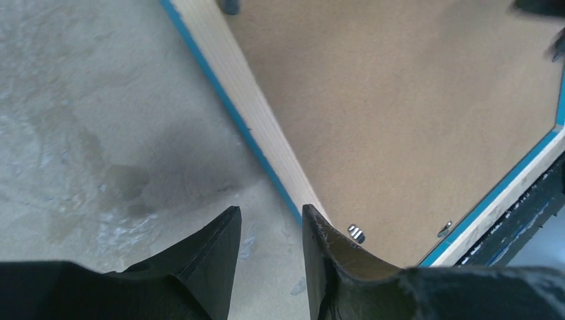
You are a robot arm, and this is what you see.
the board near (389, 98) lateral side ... right
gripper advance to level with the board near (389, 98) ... 73 mm
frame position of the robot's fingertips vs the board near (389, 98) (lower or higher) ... lower
